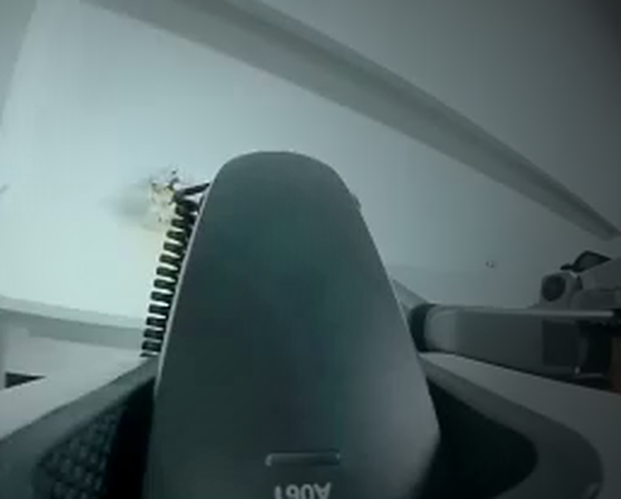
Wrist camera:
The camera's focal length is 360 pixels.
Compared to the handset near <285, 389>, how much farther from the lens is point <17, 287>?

42.0 centimeters.

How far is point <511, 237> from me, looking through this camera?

219.3 centimeters.

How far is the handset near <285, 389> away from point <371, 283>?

4.1 centimeters.

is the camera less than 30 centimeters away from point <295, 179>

Yes.

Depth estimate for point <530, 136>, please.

169.3 centimeters.

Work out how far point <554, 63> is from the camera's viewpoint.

161.6 centimeters.

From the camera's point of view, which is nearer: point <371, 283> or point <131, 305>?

Point <371, 283>.

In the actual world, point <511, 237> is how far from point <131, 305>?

224.3 centimeters.

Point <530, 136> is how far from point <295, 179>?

201.8 centimeters.

